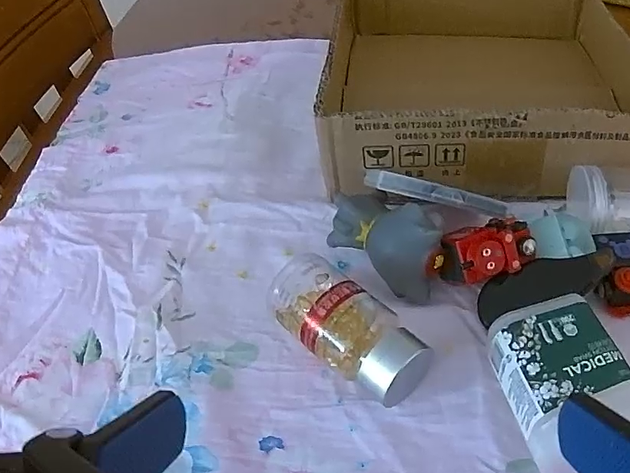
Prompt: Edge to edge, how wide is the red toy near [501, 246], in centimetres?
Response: 3.1 centimetres

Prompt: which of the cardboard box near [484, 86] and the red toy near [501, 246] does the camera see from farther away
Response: the cardboard box

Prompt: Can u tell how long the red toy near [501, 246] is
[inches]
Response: 2.3 inches

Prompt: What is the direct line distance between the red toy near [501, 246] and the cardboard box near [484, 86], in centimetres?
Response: 22.5 centimetres

